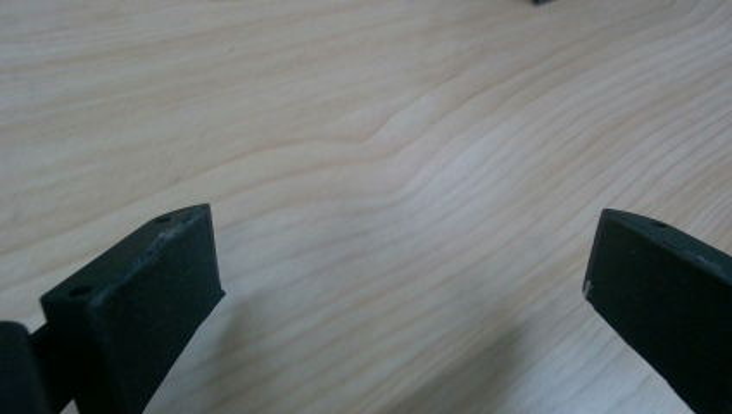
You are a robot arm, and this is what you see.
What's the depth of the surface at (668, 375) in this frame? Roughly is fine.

0.07 m

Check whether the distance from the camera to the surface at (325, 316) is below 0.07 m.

no

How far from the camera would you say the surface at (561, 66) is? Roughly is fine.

0.18 m

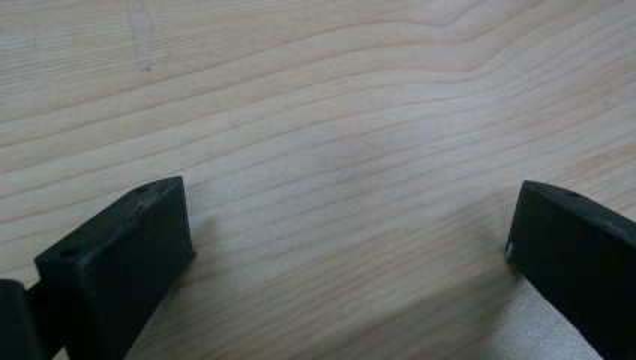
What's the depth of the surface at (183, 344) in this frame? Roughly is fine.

0.09 m

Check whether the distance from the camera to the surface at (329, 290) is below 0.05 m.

no

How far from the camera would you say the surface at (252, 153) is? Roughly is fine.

0.11 m

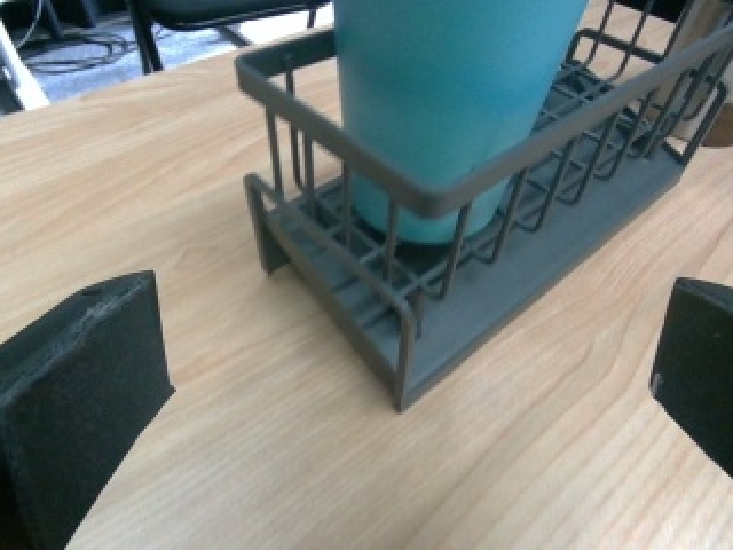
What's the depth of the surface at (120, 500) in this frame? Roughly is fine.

0.17 m

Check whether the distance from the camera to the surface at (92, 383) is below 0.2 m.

yes

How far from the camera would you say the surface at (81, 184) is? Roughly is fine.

0.28 m

